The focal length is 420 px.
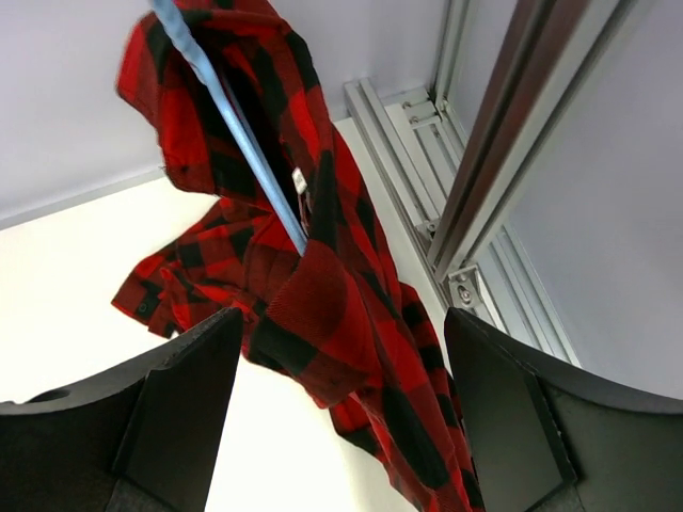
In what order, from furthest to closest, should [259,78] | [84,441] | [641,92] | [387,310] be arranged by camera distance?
[641,92]
[387,310]
[259,78]
[84,441]

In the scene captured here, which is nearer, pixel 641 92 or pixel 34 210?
pixel 641 92

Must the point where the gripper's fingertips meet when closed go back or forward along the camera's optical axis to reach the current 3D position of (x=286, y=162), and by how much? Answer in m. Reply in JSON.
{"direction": "forward", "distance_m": 0.057}

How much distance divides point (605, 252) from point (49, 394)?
461 mm

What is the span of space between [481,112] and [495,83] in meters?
0.028

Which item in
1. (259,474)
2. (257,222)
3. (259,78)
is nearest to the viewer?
(259,78)

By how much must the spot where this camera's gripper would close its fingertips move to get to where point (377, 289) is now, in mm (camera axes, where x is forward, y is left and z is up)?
(103, -21, 2)

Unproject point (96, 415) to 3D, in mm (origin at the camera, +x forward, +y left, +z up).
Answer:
(65, 39, -24)

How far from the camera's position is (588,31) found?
0.554 ft

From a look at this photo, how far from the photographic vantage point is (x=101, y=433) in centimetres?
6.7

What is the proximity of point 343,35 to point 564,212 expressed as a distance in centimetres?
34.6

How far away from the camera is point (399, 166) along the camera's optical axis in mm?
567

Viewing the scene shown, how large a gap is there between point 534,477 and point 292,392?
45.3cm

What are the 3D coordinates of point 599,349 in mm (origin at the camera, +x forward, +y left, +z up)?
(470, -288, -101)

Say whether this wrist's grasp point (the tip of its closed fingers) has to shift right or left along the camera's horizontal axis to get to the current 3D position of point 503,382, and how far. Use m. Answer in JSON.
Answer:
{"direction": "right", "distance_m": 0.038}

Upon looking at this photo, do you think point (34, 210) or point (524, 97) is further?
point (34, 210)

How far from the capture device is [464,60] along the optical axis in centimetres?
57.5

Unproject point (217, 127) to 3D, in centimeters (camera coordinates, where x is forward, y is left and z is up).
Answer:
(21.8, 6.7, 7.0)

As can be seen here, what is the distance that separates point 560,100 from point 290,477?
1.501 ft

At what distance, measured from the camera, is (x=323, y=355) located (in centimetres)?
15.2

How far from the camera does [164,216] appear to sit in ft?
1.970

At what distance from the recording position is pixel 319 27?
1.661 ft

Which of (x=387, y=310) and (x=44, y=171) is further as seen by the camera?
(x=44, y=171)

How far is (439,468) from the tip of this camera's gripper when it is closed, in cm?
7.4

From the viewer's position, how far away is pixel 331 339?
0.479ft

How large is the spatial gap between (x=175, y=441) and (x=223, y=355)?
0.124ft

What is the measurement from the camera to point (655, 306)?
0.373 meters
